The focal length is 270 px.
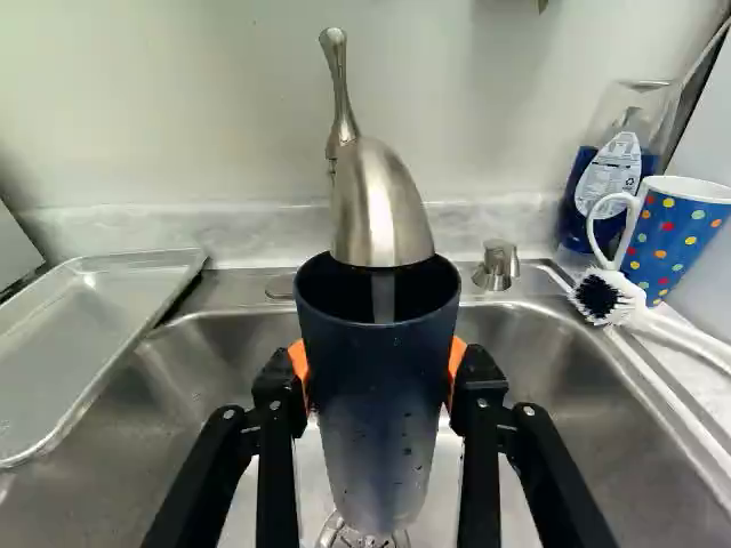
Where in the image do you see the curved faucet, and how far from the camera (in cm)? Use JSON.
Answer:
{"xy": [379, 206], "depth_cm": 12.5}

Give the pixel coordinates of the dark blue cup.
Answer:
[379,387]

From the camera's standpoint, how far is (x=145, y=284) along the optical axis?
0.405 metres

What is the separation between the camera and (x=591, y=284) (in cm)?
31.8

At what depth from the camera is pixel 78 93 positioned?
335 millimetres

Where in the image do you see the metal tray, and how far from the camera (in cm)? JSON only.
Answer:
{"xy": [90, 332], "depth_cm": 34.6}

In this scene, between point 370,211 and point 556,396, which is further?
point 556,396

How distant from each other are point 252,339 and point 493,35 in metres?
0.486

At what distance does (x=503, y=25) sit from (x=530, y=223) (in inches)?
10.12

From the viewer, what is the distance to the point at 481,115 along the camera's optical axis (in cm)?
36.8

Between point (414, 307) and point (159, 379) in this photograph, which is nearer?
point (414, 307)

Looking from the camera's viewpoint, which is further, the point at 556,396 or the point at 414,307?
the point at 556,396

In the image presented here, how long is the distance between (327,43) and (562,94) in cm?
32.2

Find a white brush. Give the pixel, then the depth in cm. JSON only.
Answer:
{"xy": [602, 298], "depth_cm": 30.5}

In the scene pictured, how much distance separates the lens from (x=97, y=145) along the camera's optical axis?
14.63 inches

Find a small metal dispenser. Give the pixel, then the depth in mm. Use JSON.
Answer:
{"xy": [497, 263], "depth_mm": 360}

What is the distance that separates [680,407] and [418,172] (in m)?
0.388

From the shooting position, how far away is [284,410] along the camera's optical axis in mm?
119

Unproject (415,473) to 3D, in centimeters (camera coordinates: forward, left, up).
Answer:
(13.4, -1.9, -9.3)

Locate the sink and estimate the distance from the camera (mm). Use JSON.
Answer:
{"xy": [547, 364], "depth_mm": 350}

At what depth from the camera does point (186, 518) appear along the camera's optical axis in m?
0.082

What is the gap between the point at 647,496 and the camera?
233mm

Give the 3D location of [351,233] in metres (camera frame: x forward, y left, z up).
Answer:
(0.125, 0.012, 0.024)
